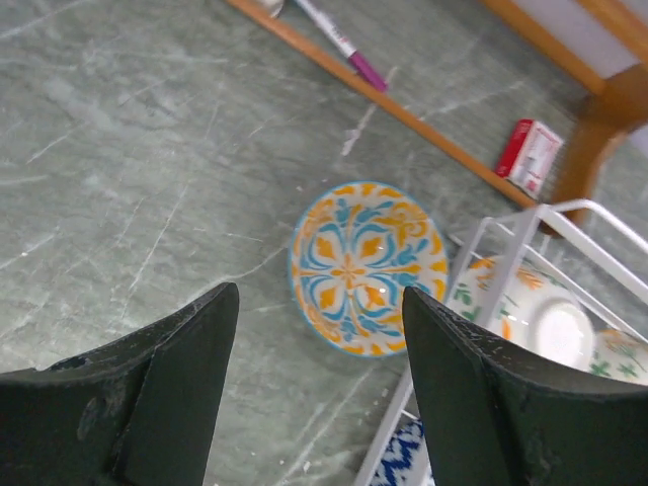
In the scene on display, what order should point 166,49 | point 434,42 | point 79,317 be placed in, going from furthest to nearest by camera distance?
1. point 434,42
2. point 166,49
3. point 79,317

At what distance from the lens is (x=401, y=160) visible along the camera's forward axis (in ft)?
1.16

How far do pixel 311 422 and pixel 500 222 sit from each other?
0.21 metres

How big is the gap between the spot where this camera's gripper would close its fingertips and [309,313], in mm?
116

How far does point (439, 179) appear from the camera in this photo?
1.195ft

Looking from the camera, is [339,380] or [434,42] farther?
[434,42]

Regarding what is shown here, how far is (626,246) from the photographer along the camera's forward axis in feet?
1.43

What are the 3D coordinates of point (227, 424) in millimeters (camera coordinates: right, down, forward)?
(-68, 128, 282)

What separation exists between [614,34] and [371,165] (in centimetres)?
18.0

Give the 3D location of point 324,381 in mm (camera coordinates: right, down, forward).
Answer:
(1, 105, 308)

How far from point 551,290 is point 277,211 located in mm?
205

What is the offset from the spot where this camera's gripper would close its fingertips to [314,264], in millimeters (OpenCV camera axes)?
(-8, -4, 155)

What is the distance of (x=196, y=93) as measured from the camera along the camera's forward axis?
0.989ft

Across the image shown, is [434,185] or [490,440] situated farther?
[434,185]

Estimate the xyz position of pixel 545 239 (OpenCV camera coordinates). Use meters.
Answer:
(0.224, -0.006, 0.397)

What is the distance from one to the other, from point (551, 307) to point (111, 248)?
30.1 centimetres

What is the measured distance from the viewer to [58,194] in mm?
264

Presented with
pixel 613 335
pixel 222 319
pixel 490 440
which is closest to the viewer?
pixel 490 440

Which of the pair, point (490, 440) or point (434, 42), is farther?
point (434, 42)

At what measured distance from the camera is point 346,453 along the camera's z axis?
0.31m

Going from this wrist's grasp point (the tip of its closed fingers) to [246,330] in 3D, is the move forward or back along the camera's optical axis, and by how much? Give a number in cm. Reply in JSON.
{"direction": "forward", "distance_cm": 14.4}

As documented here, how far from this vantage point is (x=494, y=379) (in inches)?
2.77

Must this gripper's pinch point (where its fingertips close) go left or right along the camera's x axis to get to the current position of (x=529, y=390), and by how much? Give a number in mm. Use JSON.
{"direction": "right", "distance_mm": 29}

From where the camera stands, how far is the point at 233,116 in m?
0.31

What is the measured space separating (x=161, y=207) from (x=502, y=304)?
0.814 ft

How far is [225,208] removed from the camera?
29.9 cm

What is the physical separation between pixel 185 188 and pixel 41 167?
0.09 metres
